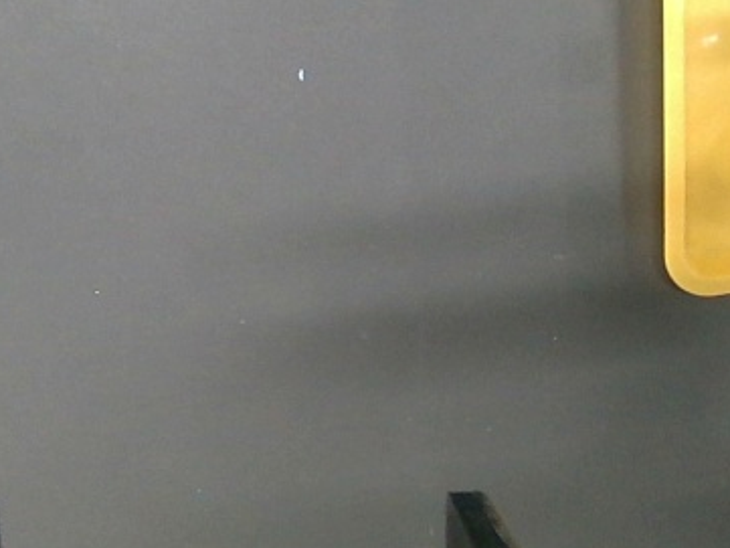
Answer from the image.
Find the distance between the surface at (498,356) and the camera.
Along the camera's viewing axis, the surface at (498,356) is 62.3 cm out.
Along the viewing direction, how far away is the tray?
Along the camera's viewing axis, the tray is 59.6 cm out.
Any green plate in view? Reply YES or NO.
NO
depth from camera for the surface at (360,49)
The surface at (360,49) lies at roughly 54.4 cm from the camera.
